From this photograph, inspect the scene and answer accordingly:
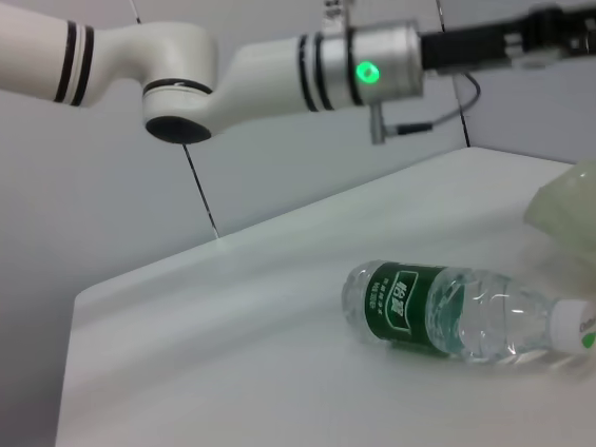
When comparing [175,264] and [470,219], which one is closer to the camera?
[470,219]

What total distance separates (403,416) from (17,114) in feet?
2.03

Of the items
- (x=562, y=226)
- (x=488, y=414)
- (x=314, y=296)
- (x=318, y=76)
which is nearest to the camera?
(x=488, y=414)

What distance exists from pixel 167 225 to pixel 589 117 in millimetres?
544

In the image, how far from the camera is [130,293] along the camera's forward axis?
779 millimetres

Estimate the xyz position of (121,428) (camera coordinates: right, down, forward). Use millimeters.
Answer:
(-132, 155, 490)

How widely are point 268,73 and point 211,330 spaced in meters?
0.27

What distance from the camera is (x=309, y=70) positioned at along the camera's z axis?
1.449 feet

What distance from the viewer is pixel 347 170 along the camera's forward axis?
0.94 meters

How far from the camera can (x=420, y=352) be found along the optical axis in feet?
1.53

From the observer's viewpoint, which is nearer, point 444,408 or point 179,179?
point 444,408

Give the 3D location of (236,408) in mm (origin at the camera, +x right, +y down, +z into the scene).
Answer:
(-44, 134, 468)

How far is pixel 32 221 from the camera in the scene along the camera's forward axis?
0.83 metres

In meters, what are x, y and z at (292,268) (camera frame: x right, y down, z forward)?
(-0.006, 0.049, 0.703)

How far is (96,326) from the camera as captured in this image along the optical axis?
71.2 cm

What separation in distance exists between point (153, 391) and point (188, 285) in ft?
0.75

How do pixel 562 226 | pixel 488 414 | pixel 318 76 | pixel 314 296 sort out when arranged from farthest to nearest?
pixel 314 296 > pixel 562 226 > pixel 318 76 > pixel 488 414

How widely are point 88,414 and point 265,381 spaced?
0.501 ft

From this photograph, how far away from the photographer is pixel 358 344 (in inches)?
19.79

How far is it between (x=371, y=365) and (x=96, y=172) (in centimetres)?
51.4

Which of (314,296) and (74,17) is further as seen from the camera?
(74,17)

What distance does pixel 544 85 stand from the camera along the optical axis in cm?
75.0

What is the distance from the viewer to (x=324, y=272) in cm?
66.3
